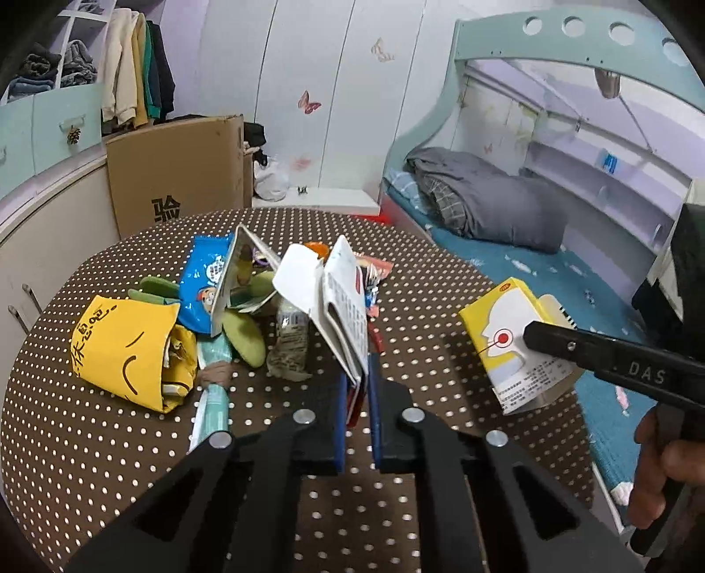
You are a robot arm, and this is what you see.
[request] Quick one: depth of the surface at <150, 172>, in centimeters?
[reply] 58.5 centimeters.
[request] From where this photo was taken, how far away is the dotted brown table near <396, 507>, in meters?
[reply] 0.114 meters.
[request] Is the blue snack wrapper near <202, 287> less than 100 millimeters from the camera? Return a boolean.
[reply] False
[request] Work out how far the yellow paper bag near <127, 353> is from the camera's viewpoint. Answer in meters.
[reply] 0.111 meters.
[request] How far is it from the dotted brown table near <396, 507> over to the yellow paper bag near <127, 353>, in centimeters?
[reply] 17.3 centimeters.
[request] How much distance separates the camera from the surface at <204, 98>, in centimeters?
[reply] 95.9 centimeters.
